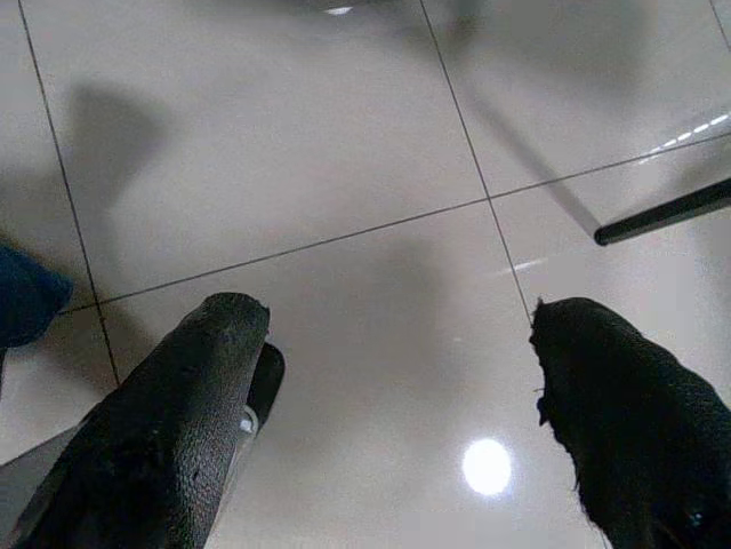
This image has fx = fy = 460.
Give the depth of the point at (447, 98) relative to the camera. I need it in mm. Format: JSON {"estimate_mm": 718}
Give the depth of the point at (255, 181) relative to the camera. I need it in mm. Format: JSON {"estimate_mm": 647}
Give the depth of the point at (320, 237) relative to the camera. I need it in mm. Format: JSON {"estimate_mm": 648}
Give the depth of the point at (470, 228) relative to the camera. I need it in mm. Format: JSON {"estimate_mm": 684}
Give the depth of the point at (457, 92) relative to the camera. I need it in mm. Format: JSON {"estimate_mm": 723}
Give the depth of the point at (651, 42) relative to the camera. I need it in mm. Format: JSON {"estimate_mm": 834}
